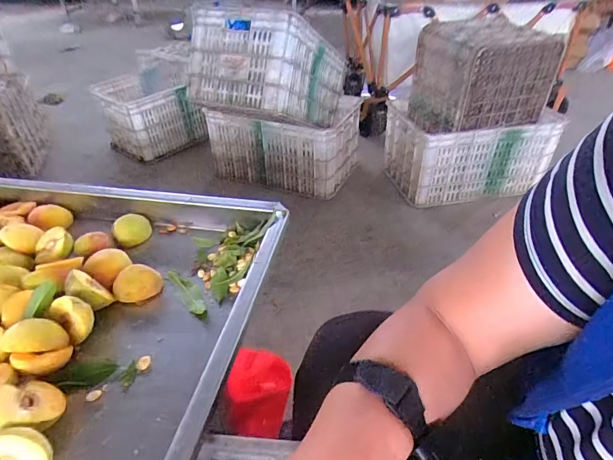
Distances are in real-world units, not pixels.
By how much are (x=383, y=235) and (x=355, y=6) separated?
4.357ft

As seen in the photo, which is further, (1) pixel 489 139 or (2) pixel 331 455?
(1) pixel 489 139

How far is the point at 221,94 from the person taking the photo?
1.152 metres

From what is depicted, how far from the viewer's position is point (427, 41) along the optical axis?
128.1cm

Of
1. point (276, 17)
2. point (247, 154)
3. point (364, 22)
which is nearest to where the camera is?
point (276, 17)

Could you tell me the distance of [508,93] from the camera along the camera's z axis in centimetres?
123.7

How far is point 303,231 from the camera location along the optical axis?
128.7 cm

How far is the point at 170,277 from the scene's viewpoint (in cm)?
56.1

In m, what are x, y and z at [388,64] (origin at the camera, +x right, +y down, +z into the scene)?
(0.378, -0.765, 1.817)

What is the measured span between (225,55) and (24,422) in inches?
40.62

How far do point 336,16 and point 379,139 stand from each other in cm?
114.3

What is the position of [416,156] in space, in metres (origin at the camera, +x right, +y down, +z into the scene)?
(0.368, -0.245, 1.311)

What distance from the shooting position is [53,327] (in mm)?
441

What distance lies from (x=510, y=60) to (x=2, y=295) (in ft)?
4.390

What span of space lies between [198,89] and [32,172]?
2.929 ft

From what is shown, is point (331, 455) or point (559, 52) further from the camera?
point (559, 52)

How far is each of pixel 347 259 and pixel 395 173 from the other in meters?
0.481

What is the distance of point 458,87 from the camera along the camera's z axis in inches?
47.65

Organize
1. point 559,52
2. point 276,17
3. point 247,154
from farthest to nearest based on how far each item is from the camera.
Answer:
1. point 247,154
2. point 559,52
3. point 276,17

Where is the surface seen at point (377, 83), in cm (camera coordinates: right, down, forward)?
(34.3, -70.5, 190.0)

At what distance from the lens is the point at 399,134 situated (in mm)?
1473

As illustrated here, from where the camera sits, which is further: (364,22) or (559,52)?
(364,22)

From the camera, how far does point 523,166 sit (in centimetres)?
140.5
